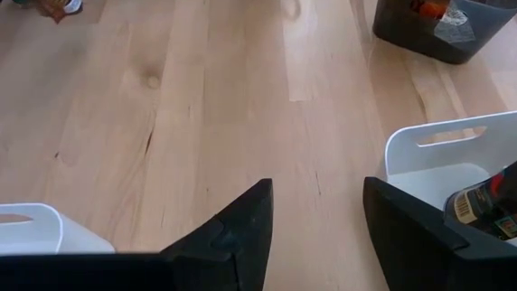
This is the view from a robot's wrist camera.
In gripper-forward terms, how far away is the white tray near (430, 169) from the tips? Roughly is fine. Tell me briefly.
0.16 metres or so.
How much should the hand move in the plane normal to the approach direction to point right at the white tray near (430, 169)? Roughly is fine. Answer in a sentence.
Move 0.12 metres right and 0.07 metres down.
